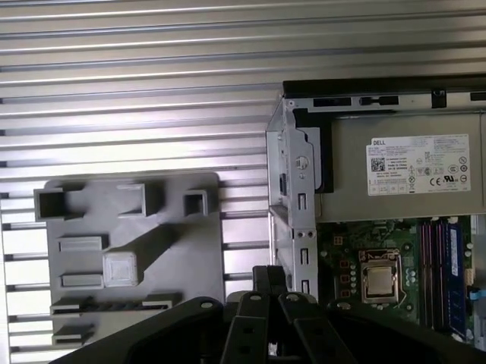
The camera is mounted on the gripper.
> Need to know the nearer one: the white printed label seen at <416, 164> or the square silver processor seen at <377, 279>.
The white printed label, it seems.
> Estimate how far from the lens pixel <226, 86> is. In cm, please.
That's 37.4 cm.
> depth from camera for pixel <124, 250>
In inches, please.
I'd estimate 9.3 in.
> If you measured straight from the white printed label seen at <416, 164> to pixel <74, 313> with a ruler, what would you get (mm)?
Close to 391 mm.
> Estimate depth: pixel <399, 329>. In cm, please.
It's 9.5 cm away.
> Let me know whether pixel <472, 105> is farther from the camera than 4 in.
yes
